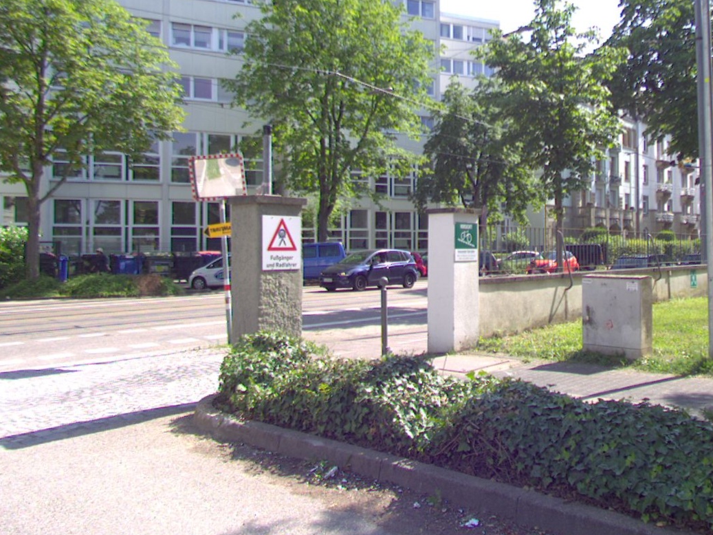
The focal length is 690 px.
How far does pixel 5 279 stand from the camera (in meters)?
29.3

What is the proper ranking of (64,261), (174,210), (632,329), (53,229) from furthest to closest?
(174,210)
(53,229)
(64,261)
(632,329)

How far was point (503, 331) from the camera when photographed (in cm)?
970

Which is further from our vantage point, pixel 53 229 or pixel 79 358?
pixel 53 229

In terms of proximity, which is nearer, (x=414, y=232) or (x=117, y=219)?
(x=117, y=219)

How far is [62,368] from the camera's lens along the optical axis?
1052cm

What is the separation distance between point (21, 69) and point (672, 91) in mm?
26780

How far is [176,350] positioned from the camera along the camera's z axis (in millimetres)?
11949

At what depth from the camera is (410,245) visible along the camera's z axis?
48686 millimetres

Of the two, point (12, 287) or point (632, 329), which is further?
point (12, 287)

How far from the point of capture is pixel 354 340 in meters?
11.7

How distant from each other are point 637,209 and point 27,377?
239ft

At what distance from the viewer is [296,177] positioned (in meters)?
38.9

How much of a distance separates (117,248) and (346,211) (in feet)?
46.0

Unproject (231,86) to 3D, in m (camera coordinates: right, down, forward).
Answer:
(-6.01, -8.71, 34.63)

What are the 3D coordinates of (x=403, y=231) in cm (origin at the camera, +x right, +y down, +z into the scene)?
(368, -273, 5273)

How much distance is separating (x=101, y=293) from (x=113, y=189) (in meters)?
14.2

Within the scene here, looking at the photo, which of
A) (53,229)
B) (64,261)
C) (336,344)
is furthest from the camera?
(53,229)

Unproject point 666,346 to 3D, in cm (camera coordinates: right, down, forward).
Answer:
(381, 96, 805)

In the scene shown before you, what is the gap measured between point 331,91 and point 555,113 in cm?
1321

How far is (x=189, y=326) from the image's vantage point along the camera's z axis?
15.1 meters

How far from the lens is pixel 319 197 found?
41.5 meters

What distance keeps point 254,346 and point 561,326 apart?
4973 millimetres
